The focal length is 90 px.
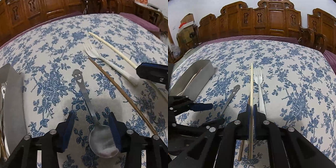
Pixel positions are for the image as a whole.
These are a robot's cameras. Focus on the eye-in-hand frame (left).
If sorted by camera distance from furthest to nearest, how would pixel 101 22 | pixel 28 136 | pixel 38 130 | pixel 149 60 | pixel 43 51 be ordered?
pixel 101 22
pixel 43 51
pixel 149 60
pixel 38 130
pixel 28 136

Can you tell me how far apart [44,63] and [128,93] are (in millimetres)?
198

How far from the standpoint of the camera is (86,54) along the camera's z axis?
21.2 cm

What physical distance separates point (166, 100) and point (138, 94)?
0.252 ft

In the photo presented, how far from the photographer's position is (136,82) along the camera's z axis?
15.5 cm

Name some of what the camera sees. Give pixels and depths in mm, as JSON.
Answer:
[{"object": "brown chopstick", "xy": [121, 91], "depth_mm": 151}, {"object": "worktop", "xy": [121, 27], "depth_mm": 310}, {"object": "grey tray", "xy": [14, 94], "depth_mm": 132}, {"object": "white fork", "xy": [106, 62], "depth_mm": 185}, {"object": "spoon", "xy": [101, 142], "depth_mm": 98}]

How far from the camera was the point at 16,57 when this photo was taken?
9.96 inches

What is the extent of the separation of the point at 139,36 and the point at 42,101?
0.37m

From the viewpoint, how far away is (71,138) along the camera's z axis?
11.6 centimetres

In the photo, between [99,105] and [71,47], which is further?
[71,47]

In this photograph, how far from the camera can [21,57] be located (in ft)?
0.80

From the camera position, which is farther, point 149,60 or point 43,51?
point 43,51

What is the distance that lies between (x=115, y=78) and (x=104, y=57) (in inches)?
2.55

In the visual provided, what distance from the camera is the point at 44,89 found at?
0.17m

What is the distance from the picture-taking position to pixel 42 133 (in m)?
0.12

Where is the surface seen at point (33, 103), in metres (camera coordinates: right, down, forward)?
(-0.098, 0.035, 0.152)

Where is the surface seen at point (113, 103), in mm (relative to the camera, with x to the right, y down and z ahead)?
(48, 31, 141)

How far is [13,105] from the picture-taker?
11.8cm
